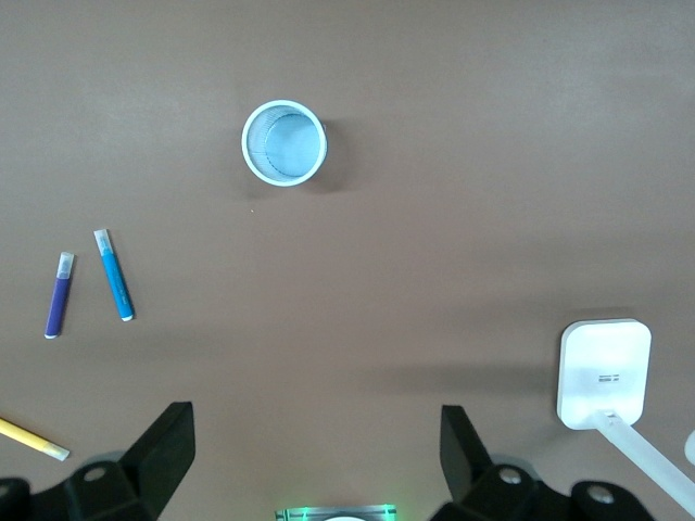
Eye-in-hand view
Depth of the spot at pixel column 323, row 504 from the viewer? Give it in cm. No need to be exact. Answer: About 67 cm from the camera.
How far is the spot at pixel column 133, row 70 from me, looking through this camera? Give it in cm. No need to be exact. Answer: Maybe 53 cm.
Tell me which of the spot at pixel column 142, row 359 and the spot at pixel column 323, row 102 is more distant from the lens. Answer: The more distant is the spot at pixel column 142, row 359.
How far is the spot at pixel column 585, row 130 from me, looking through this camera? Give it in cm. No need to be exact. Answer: Looks like 53 cm.
